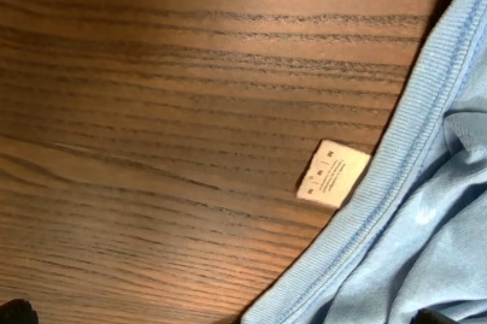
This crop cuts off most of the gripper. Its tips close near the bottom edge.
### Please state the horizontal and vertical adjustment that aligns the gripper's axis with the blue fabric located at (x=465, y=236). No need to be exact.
Right 0.10 metres; down 0.02 metres

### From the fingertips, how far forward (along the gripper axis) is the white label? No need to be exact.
0.08 metres

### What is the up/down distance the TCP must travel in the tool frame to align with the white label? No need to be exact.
Up 0.01 metres

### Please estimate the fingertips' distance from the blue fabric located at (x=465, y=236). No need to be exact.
0.13 metres

